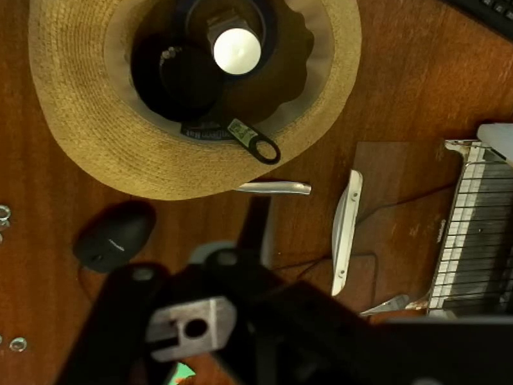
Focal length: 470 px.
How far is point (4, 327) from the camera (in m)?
0.607
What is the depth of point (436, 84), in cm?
59.6
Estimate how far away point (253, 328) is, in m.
0.097
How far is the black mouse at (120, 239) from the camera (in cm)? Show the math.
True size: about 6.7 cm
Opposite edges: (97, 216), (135, 254)
Size in the image = sqrt((135 - 97)^2 + (254 - 216)^2) = 54 px
Depth = focal length * true size / size in the image = 470 * 6.7 / 54 = 58.3 cm
